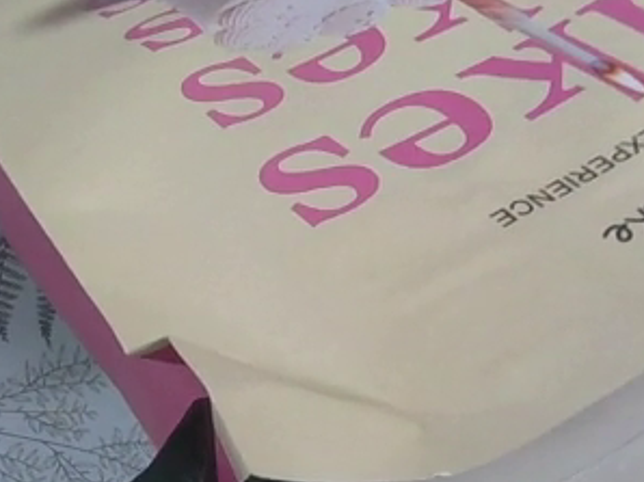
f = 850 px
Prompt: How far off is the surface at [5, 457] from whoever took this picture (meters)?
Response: About 0.340m.

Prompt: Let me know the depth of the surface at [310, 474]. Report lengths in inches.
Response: The depth is 4.3in.

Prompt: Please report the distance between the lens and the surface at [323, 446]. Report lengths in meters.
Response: Somewhere near 0.115m.

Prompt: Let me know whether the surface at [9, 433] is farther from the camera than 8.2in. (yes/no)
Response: Yes

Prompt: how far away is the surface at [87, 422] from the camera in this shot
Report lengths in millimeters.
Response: I'd say 354mm.

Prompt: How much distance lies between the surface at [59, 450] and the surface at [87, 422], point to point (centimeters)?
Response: They're about 1.7cm apart.

